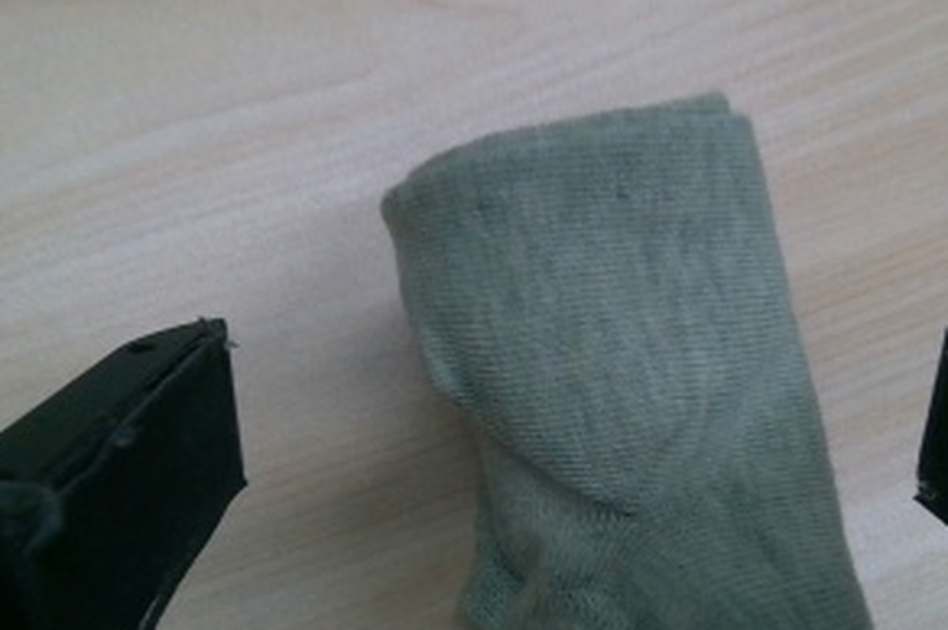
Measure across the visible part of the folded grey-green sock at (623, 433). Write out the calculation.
Real size: about 4.6 cm
Opposite edges: (483, 469), (813, 385)
Size in pixels = sqrt((813 - 483)^2 + (469 - 385)^2) = 341 px
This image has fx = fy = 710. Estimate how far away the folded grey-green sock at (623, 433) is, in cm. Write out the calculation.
Distance from the camera = focal length * real size / size in pixels = 710 * 4.6 / 341 = 9.6 cm
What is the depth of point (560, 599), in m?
0.091
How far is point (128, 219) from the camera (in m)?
0.132
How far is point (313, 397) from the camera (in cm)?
12.8
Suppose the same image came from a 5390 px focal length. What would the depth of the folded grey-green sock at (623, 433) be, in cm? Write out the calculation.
Distance from the camera = focal length * real size / size in pixels = 5390 * 4.6 / 341 = 72.7 cm
